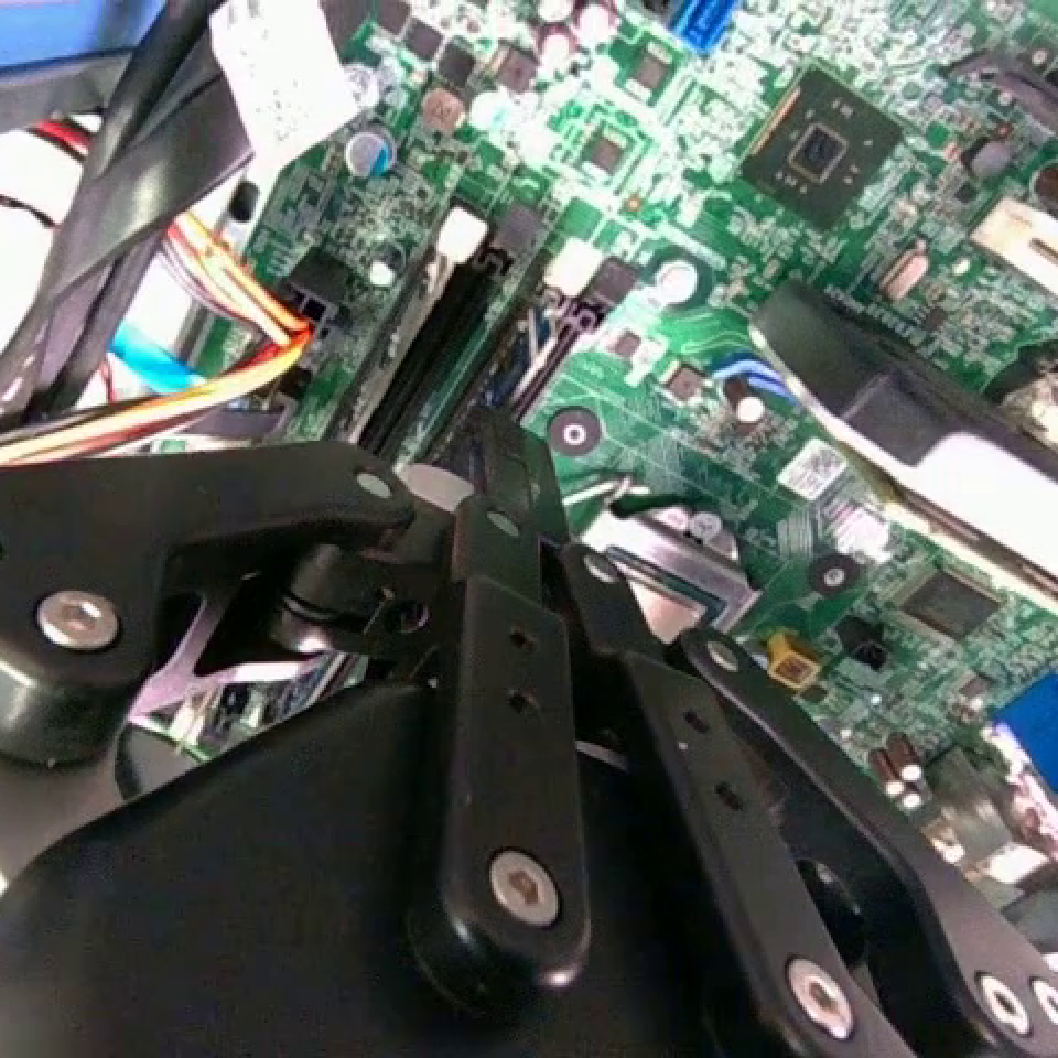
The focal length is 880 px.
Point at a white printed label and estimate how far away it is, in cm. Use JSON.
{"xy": [272, 45], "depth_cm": 9.4}
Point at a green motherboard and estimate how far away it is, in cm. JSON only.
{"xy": [631, 133], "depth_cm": 16.2}
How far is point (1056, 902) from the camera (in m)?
0.19
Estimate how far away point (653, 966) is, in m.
0.07
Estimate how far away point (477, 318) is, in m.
0.18
